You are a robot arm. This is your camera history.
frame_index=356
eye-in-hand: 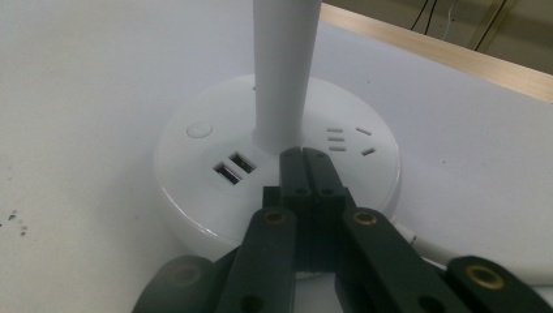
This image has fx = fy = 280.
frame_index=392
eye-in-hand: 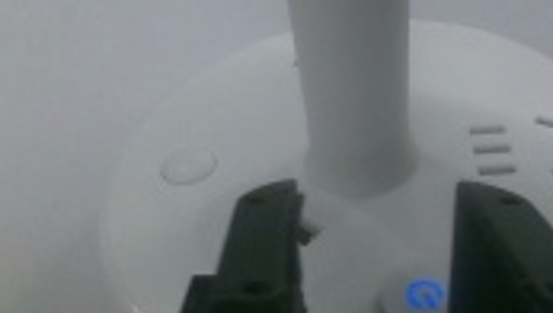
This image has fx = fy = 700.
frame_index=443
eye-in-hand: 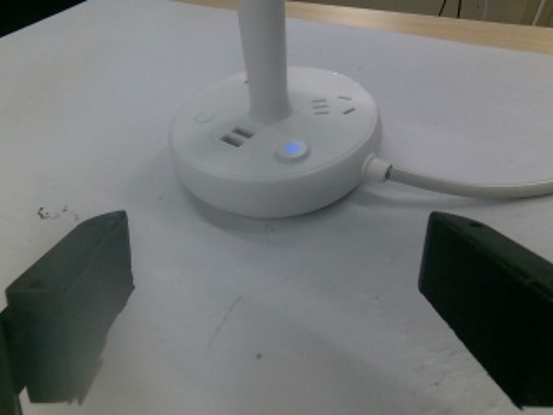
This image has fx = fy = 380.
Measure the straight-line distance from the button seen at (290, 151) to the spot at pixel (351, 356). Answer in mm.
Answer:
92 mm
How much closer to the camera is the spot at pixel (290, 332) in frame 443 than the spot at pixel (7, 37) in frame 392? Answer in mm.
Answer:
122 mm
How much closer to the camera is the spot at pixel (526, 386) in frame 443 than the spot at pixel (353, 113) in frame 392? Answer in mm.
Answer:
56 mm
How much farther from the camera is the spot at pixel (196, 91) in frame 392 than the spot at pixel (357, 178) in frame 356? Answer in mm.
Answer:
57 mm
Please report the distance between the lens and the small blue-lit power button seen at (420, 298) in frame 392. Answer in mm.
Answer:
116 mm
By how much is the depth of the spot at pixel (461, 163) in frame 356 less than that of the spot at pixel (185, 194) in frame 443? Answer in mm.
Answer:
42 mm
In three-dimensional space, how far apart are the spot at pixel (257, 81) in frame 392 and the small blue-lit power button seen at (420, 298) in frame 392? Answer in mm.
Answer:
77 mm
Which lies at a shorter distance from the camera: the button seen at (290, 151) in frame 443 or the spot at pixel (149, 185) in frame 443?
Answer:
the button seen at (290, 151) in frame 443
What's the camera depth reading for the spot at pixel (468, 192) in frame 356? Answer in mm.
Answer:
153 mm
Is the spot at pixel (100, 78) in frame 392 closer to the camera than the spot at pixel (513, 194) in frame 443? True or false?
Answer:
false
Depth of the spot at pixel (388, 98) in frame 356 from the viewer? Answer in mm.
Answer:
209 mm
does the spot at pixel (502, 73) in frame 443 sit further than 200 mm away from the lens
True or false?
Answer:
true
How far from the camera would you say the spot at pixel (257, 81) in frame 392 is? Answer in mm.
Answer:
173 mm
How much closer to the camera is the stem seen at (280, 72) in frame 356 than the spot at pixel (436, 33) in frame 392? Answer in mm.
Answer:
96 mm
